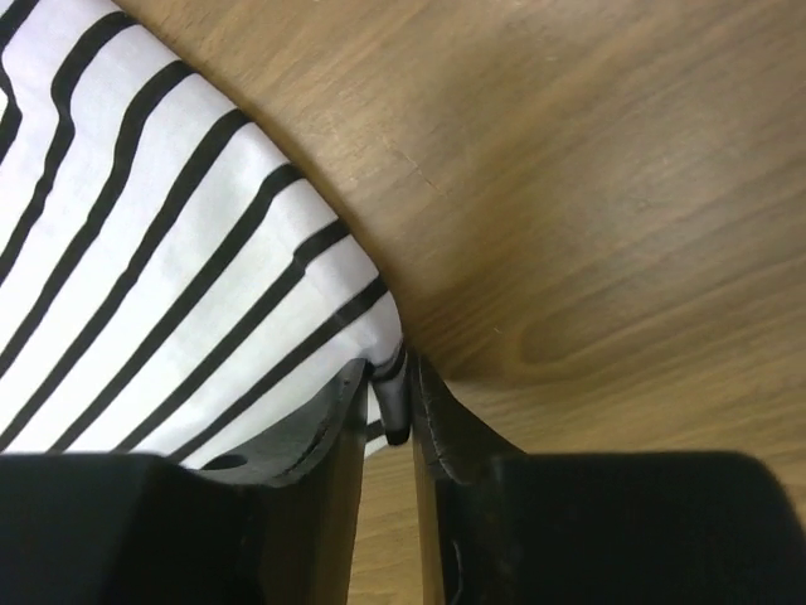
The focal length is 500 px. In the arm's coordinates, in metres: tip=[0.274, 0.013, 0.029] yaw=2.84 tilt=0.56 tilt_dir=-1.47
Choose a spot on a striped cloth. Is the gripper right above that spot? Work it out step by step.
Striped cloth: pixel (185, 293)
Where the gripper would land: (387, 370)
Error right in the image ~ -0.066 m
Error up in the image ~ 0.019 m
Image right, in the arm's axes = (cos(yaw), sin(yaw)) = (cos(2.84), sin(2.84)) = (-0.955, 0.297)
Image up, in the arm's axes = (-sin(yaw), cos(yaw)) = (-0.297, -0.955)
Move = error right * image right + error up * image up = -0.066 * (-0.955, 0.297) + 0.019 * (-0.297, -0.955) = (0.057, -0.038) m
Target = tip + move = (0.274, 0.013) + (0.057, -0.038) = (0.331, -0.025) m
Distance to move = sqrt(0.057**2 + (-0.038)**2) = 0.069 m
Lined up (within 0.02 m)? 0.069 >= 0.02, so no
